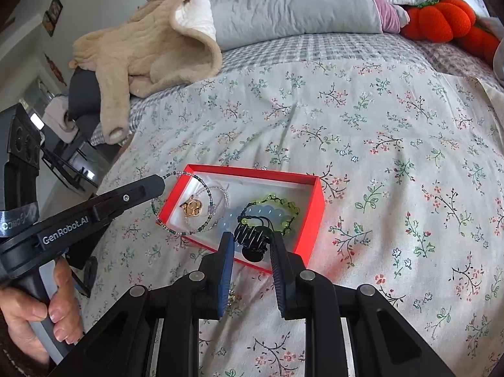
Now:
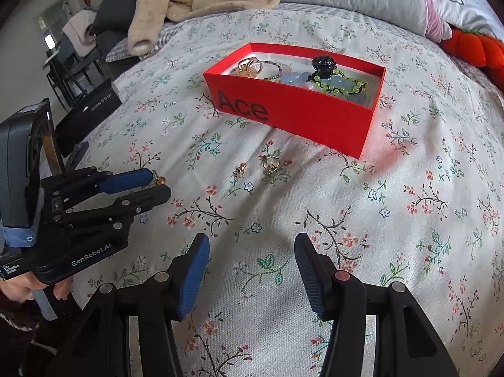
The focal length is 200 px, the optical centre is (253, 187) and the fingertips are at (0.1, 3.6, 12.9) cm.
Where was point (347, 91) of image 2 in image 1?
[276, 227]
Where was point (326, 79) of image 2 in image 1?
[255, 213]
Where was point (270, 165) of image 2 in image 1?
[229, 297]
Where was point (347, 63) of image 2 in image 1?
[280, 177]
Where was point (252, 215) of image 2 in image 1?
[219, 341]
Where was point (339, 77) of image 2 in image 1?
[269, 205]
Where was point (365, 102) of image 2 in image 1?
[292, 240]
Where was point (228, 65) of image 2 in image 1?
[173, 205]
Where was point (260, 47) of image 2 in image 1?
[199, 168]
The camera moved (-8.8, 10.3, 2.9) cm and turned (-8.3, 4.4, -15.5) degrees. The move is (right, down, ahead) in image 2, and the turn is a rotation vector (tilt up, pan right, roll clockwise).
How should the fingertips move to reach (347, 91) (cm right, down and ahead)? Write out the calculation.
Match in image 1: (276, 227)
Lens distortion: too large to triangulate
Estimated depth ~ 15.0 cm
Right of the camera ~ 8.5 cm
Down from the camera ~ -8.7 cm
From the fingertips = (right, down, depth) - fingertips = (8.5, -8.7, 15.0) - (0.1, 3.6, 12.9) = (8.4, -12.3, 2.1) cm
Would closing now pinch that exact spot? no
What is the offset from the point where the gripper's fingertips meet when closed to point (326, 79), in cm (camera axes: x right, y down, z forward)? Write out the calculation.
Match in image 1: (255, 213)
Lens distortion: too large to triangulate
Estimated depth ~ 16.2 cm
Right of the camera ~ 7.0 cm
Down from the camera ~ -10.4 cm
From the fingertips = (right, down, depth) - fingertips = (7.0, -10.4, 16.2) - (0.1, 3.6, 12.9) = (6.9, -14.0, 3.3) cm
Would closing now pinch that exact spot? no
